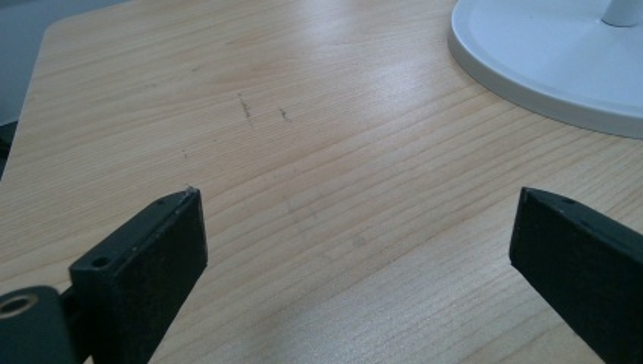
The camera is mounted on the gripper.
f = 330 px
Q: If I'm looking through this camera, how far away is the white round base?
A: ~19.5 cm
